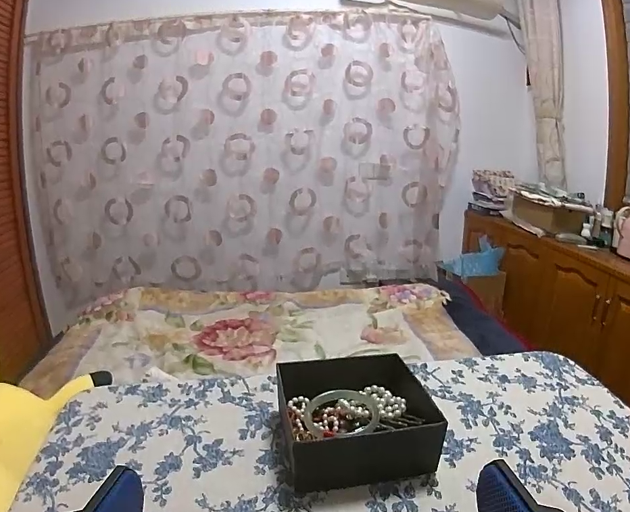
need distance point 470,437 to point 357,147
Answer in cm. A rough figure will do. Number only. 198
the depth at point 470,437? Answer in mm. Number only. 366
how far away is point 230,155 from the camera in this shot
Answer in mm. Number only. 2093
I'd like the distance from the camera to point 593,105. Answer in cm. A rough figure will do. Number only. 174
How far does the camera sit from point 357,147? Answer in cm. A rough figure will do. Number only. 219
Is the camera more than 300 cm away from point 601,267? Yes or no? no
